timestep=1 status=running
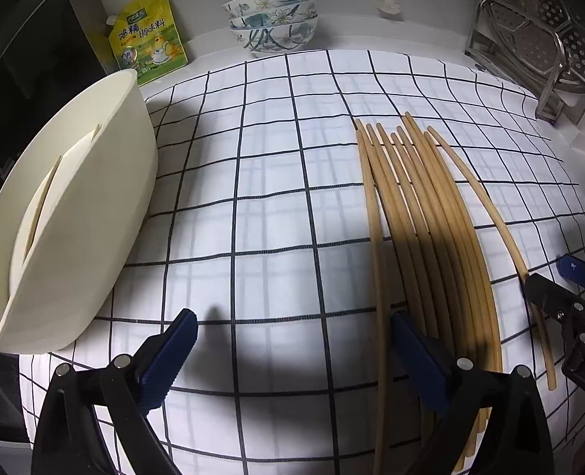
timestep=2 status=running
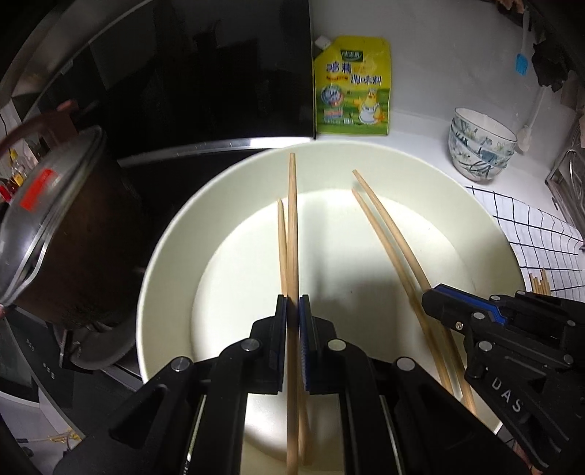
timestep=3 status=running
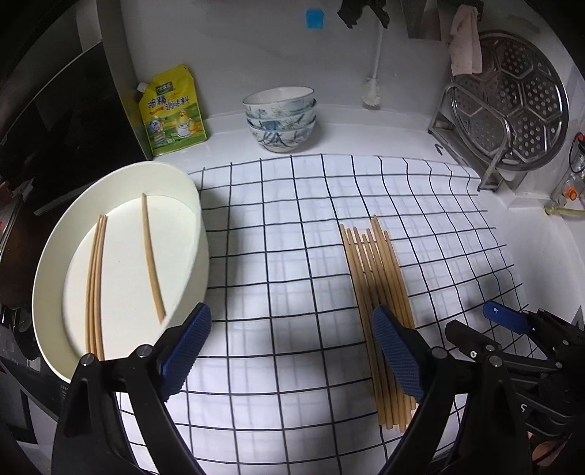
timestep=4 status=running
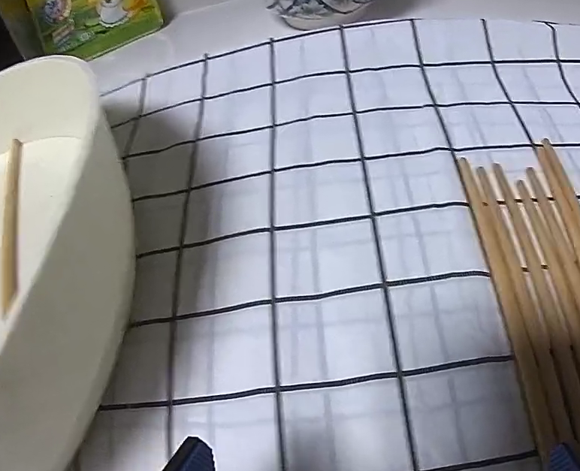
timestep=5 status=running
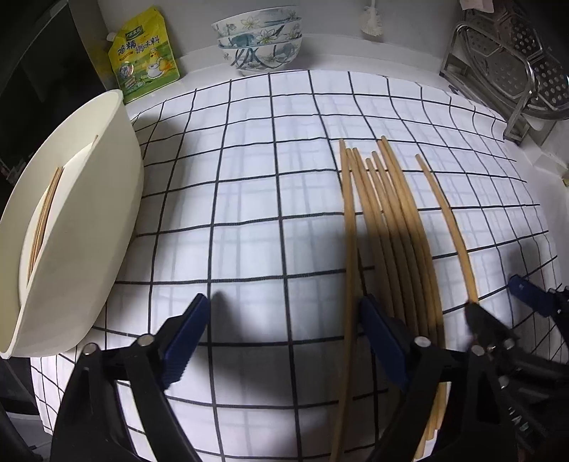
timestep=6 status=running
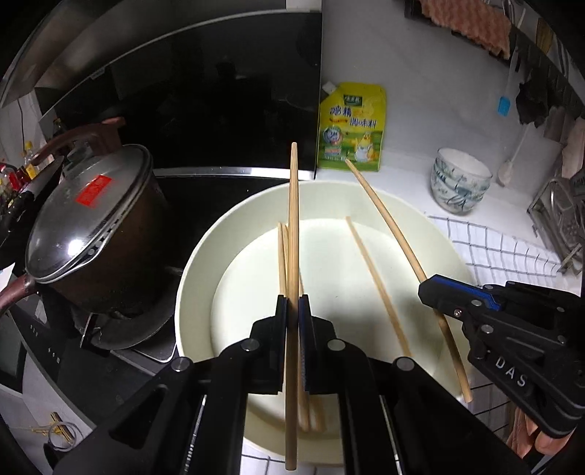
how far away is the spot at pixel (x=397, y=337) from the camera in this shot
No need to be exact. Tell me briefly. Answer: Roughly 8 inches from the viewpoint.
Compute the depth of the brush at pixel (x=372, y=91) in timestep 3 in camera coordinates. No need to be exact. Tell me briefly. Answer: Close to 14 inches.
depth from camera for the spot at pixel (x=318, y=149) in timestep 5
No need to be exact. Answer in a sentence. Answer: That's 7 inches.
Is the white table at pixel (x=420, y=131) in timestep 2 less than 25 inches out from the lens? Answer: Yes
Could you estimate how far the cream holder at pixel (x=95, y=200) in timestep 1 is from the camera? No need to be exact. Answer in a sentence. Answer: Its depth is about 4 inches.
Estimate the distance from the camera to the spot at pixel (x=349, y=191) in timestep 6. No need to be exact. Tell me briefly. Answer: Roughly 10 inches from the viewpoint.
